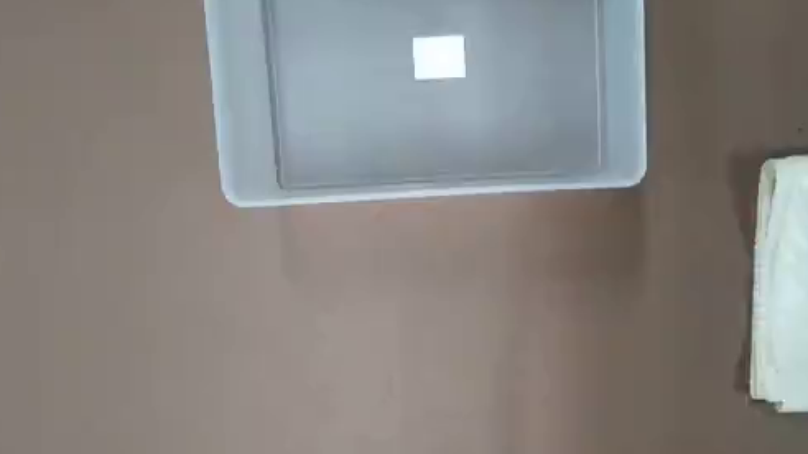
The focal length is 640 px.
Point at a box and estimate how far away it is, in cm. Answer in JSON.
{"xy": [420, 60], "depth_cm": 57.0}
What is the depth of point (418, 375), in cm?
60.5
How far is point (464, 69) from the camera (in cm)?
57.1
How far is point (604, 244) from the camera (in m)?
0.59
